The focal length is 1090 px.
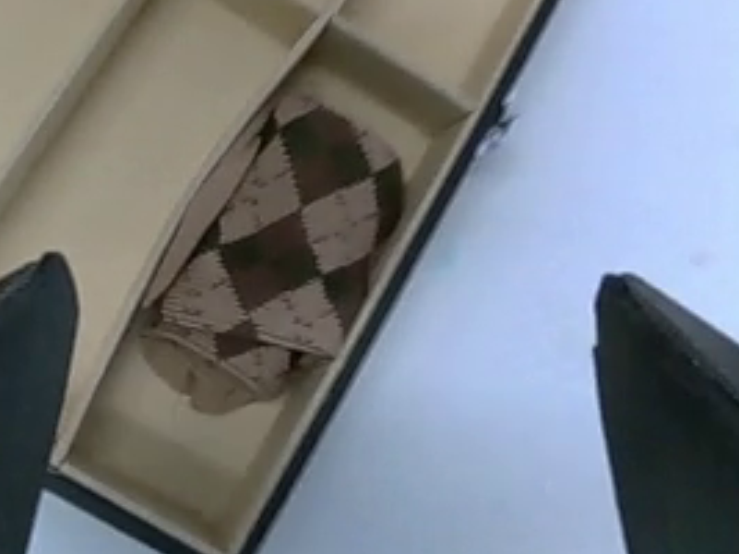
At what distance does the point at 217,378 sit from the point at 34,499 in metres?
0.225

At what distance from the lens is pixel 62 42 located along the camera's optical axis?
0.370 metres

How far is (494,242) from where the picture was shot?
16.11 inches

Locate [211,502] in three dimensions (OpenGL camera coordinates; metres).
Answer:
(-0.053, -0.075, -0.373)

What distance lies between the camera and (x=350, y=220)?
341mm

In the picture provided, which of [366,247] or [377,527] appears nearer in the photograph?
[366,247]

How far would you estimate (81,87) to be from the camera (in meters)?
0.358

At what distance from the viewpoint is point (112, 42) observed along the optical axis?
364mm

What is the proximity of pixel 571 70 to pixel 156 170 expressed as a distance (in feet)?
0.547

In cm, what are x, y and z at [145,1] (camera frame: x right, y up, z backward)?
(-7.8, 9.6, -37.2)

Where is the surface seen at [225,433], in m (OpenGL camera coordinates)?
(-0.049, -0.053, -0.377)

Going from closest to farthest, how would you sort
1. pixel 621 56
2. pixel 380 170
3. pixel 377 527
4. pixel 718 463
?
pixel 718 463 → pixel 380 170 → pixel 377 527 → pixel 621 56

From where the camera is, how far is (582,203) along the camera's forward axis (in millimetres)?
419

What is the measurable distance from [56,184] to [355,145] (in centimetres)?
10.5

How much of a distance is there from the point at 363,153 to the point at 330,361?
0.066 meters

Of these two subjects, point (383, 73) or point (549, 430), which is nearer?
point (383, 73)

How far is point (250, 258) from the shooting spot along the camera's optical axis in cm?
33.4

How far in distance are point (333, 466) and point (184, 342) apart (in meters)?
0.081

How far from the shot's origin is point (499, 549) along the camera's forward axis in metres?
0.402

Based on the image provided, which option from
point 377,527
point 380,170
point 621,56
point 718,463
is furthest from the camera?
point 621,56

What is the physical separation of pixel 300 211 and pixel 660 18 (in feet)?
0.623

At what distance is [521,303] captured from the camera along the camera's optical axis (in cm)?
41.1

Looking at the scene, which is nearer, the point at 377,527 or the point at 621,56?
the point at 377,527
